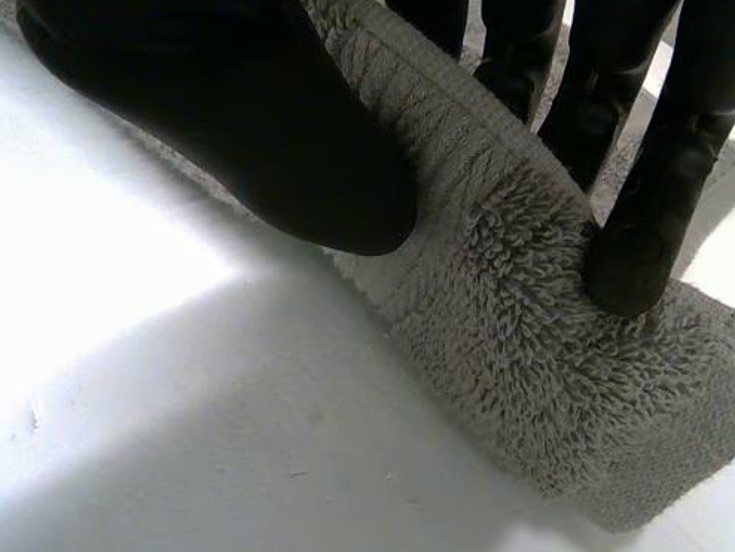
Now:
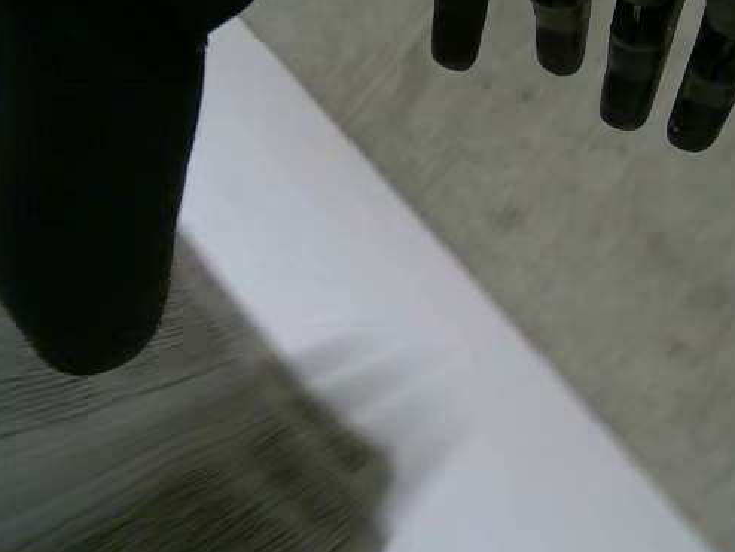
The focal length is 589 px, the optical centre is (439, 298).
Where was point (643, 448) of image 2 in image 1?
out of view
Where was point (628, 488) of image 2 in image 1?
out of view
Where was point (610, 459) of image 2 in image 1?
out of view
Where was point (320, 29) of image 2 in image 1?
out of view
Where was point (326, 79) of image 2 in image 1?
out of view
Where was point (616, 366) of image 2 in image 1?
out of view
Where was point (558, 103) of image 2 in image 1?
out of view
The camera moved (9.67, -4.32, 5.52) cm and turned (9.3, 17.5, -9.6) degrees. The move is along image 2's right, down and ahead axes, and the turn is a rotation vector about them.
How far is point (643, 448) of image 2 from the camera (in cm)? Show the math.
Match in image 1: out of view, so can't triangulate
Estimated depth ~ 57.2 cm
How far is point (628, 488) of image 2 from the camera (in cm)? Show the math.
Match in image 1: out of view, so can't triangulate
Estimated depth ~ 52.9 cm
